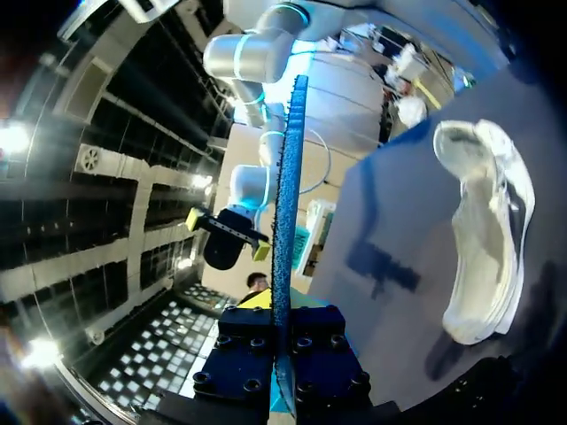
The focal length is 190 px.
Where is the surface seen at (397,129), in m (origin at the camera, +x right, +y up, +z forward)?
(1.350, 1.021, 1.716)

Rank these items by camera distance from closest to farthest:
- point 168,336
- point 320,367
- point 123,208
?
point 320,367
point 123,208
point 168,336

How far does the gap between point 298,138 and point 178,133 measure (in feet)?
20.537

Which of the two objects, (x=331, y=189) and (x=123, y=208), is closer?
(x=331, y=189)

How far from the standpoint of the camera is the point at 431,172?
1.011 ft

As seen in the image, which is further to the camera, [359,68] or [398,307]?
[359,68]

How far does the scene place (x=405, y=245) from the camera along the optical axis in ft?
1.157

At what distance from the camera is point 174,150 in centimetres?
490.3

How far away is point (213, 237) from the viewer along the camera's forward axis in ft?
1.057

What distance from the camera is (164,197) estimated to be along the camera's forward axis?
205.16 inches

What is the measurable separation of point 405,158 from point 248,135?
76.10 inches

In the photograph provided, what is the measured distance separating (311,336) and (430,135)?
49.3 cm

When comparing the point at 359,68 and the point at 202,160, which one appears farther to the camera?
the point at 202,160

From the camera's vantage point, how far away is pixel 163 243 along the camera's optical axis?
18.265 ft

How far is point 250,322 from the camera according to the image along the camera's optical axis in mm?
67

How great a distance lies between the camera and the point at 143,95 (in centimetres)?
286.1

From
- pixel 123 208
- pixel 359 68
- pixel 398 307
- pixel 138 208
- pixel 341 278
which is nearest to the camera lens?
pixel 398 307

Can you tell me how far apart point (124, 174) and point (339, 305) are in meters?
5.143

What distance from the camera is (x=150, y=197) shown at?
14.992 feet

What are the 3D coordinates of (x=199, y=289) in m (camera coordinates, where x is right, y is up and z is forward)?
(-3.664, -3.223, 7.345)

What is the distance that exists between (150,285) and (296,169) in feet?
24.572

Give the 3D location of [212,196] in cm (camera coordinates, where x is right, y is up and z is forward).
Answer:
(-275.8, 81.9, 702.1)

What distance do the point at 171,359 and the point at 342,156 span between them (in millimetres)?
8015
